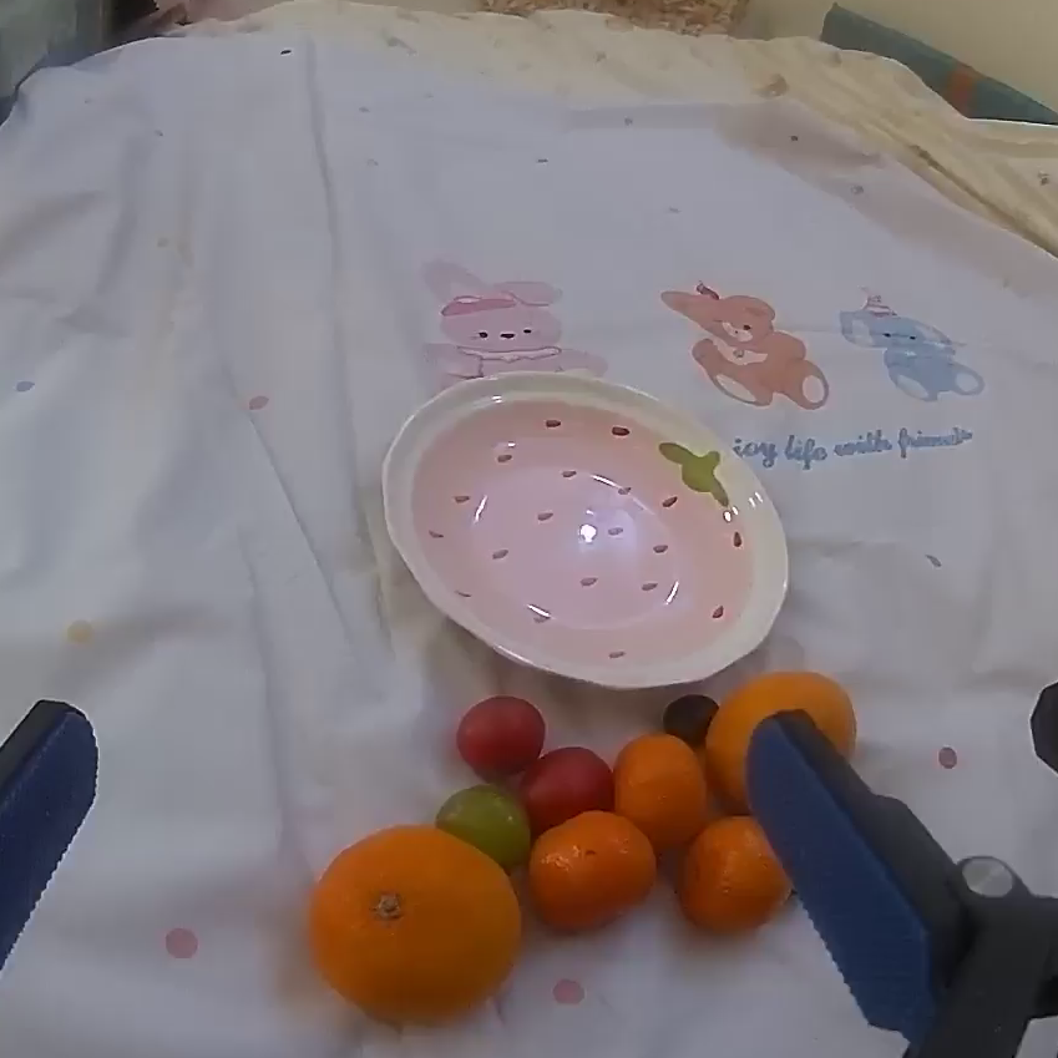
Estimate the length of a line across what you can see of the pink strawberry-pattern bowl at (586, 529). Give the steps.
Actual size ≈ 19.7 cm
Edge pixels: (388, 454), (780, 604)
Size in pixels = √((780 − 388)² + (604 − 454)²) = 420 px
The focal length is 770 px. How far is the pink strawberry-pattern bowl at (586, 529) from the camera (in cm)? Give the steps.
Depth = focal length × actual size ÷ size in pixels = 770 × 19.7 ÷ 420 = 36.1 cm
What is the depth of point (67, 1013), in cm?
17.0
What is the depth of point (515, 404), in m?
0.412
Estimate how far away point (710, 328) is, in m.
0.499
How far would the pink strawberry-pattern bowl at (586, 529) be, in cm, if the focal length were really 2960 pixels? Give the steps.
Depth = focal length × actual size ÷ size in pixels = 2960 × 19.7 ÷ 420 = 138.8 cm
